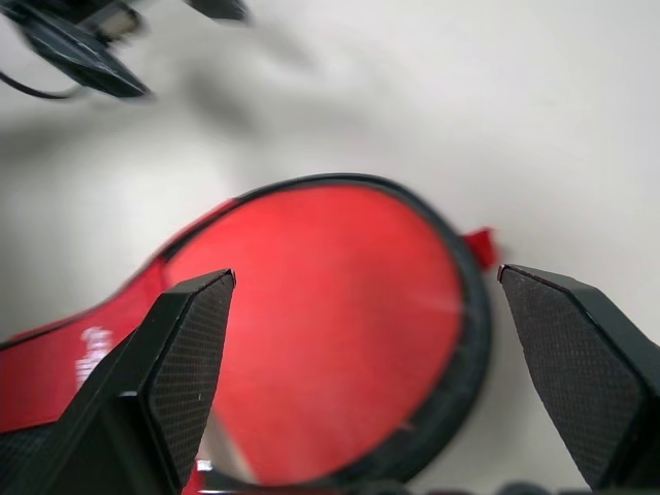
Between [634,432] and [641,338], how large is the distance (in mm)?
15

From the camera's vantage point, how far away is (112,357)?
66 mm

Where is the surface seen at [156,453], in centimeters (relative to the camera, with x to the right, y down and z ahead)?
(-2.6, 3.2, 6.2)

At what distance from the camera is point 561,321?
0.252 feet

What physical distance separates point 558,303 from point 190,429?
2.85 inches

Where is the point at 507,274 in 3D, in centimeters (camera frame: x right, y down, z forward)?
(4.6, 0.7, 10.3)

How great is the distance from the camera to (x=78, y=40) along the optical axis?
0.187m

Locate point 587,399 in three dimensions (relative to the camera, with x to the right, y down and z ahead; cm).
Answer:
(4.5, 2.6, 6.9)

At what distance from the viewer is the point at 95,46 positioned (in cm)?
18.8

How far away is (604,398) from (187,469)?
71 millimetres

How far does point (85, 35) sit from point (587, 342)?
23.2cm

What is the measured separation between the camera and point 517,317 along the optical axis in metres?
0.097

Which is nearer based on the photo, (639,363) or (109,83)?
(639,363)

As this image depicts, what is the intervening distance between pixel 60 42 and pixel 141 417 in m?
0.199

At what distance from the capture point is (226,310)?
9.8 centimetres

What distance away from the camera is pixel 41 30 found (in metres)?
0.189

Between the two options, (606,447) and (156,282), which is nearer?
(606,447)

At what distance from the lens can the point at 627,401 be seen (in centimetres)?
6.0

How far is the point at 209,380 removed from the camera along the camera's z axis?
3.28 inches

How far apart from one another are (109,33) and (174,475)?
23.2cm

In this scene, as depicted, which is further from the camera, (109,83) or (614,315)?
(109,83)
